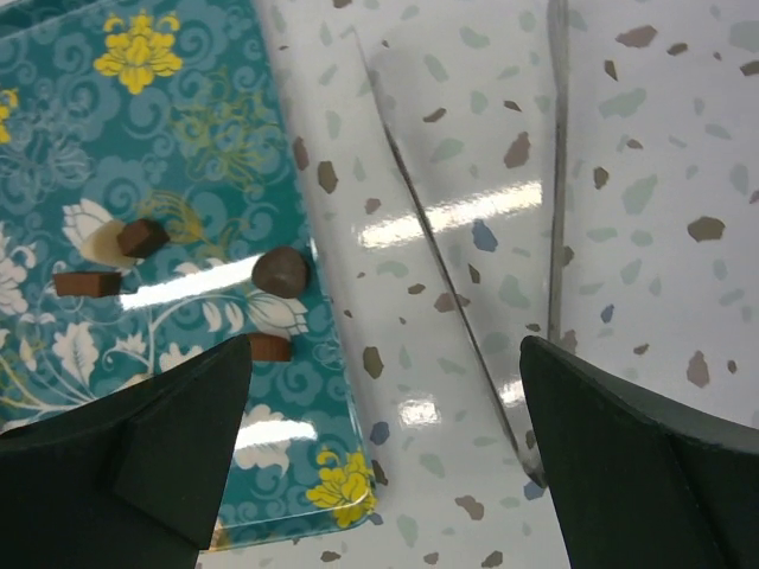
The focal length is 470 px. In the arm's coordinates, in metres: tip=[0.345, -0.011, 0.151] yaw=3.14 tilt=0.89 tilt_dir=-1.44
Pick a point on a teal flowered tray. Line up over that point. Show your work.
Teal flowered tray: at (140, 109)
Where the gripper would land: (425, 320)
Offset right in the picture ≈ -0.185 m
Offset up in the picture ≈ 0.138 m
Picture right, in the arm's axes = (cos(yaw), sin(yaw)) = (cos(3.14), sin(3.14)) = (-1.000, 0.002)
Picture up, in the arm's axes = (-sin(yaw), cos(yaw)) = (-0.002, -1.000)
Move = offset right × picture right + offset up × picture up = -0.185 × (-1.000, 0.002) + 0.138 × (-0.002, -1.000) = (0.185, -0.138) m
New position = tip + move = (0.345, -0.011) + (0.185, -0.138) = (0.530, -0.149) m
Distance to move = √(0.185² + (-0.138)²) = 0.231 m
Lined up already (within 0.02 m)? 0.231 ≥ 0.02, so no
